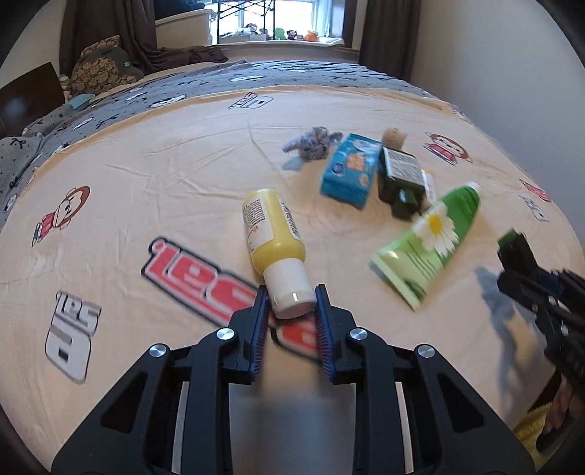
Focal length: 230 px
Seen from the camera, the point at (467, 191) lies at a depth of 0.169 m.
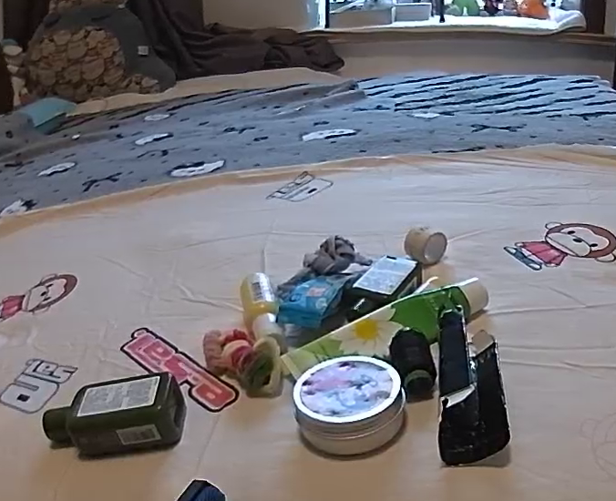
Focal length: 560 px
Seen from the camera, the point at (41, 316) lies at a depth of 0.558 m.
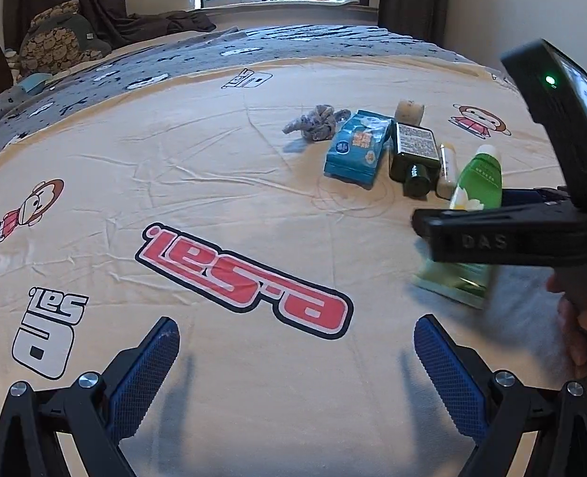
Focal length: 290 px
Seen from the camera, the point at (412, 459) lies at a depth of 0.092 m.
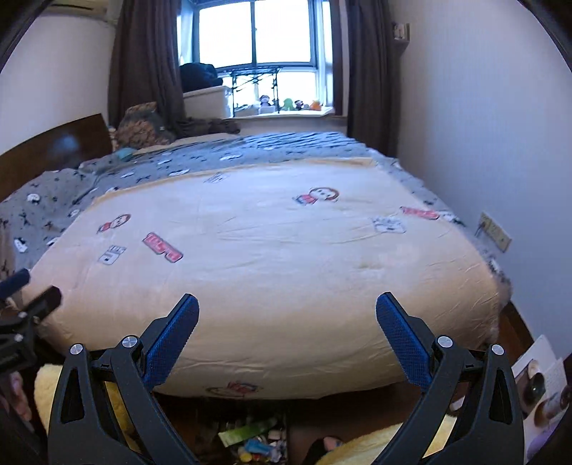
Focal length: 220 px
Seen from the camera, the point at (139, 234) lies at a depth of 0.441 m.
